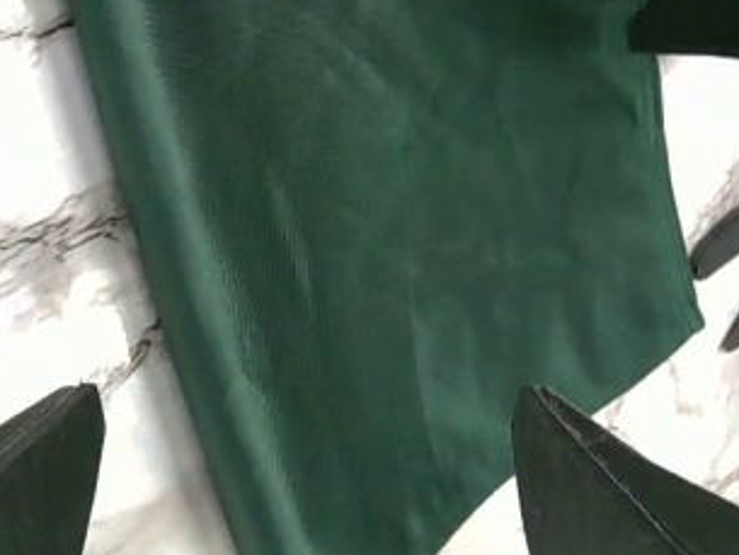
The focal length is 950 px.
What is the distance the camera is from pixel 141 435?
0.238m

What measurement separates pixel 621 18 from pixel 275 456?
21.4cm

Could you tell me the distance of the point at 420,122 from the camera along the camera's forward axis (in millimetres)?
295

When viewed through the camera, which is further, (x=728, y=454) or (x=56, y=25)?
(x=728, y=454)

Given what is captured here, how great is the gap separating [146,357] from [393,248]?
87mm

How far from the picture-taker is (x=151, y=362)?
0.784 feet

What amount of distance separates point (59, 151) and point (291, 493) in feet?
0.371

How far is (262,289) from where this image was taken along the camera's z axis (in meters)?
0.257

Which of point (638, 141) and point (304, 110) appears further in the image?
point (638, 141)

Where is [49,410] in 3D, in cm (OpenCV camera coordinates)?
(-4.4, 1.8, 13.0)

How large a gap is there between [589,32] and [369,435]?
0.560 ft

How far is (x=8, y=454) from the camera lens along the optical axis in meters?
0.110

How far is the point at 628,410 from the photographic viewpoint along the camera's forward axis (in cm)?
38.8

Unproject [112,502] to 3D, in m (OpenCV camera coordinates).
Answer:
(-0.064, 0.056, 0.234)

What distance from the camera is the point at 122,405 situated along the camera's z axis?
0.234m

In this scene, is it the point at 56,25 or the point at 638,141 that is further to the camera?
the point at 638,141

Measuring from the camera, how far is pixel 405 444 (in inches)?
11.61

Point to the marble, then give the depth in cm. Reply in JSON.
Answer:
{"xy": [86, 449], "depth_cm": 14.0}

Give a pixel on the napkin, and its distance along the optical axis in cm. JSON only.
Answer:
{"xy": [362, 110], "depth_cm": 27.9}
